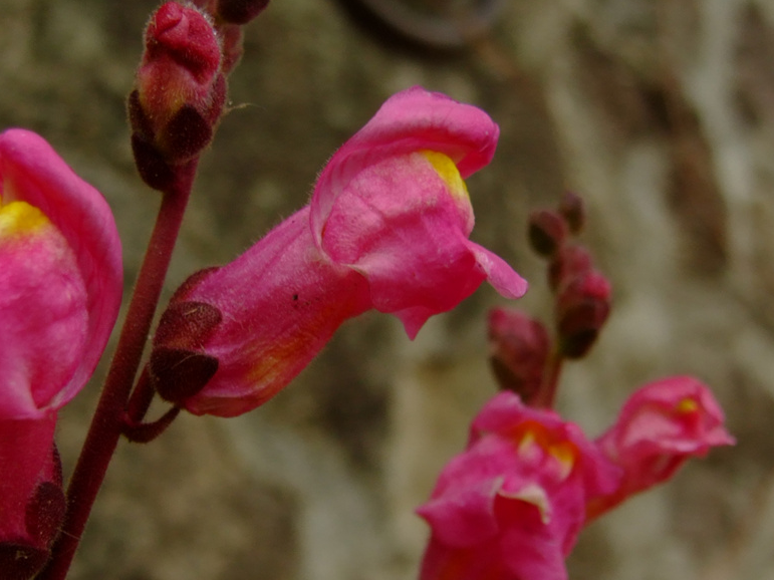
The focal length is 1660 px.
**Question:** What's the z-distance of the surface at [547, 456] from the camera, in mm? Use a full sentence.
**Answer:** Relative to the camera, the surface at [547, 456] sits at a depth of 148 millimetres.

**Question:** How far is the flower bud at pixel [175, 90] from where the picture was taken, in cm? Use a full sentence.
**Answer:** Seen from the camera, the flower bud at pixel [175, 90] lies at a depth of 13.2 centimetres.

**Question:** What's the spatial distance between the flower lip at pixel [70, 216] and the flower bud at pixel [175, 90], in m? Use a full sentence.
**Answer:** The distance from the flower lip at pixel [70, 216] to the flower bud at pixel [175, 90] is 0.013 metres.

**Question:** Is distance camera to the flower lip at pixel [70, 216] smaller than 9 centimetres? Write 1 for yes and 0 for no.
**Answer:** 0

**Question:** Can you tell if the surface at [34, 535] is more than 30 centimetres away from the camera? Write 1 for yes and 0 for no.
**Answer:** 0

